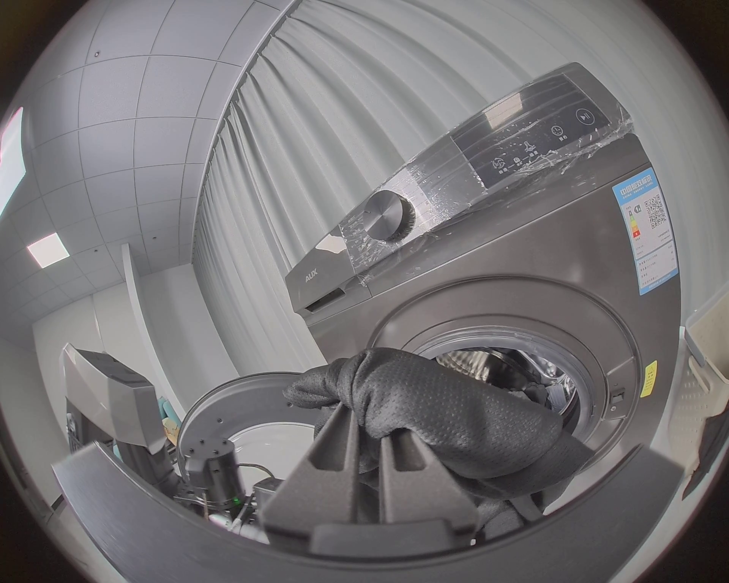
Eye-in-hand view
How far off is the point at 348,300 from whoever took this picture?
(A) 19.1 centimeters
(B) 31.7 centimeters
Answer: (B) 31.7 centimeters
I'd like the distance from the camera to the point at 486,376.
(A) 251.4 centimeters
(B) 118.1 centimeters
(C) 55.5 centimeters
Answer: (C) 55.5 centimeters
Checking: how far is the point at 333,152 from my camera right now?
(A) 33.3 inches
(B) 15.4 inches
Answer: (A) 33.3 inches
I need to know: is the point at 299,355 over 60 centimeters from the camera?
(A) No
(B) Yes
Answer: (B) Yes
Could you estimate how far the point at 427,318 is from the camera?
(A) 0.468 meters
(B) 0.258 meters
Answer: (B) 0.258 meters
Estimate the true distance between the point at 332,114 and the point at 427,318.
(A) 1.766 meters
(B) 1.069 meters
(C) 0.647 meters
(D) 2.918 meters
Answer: (B) 1.069 meters
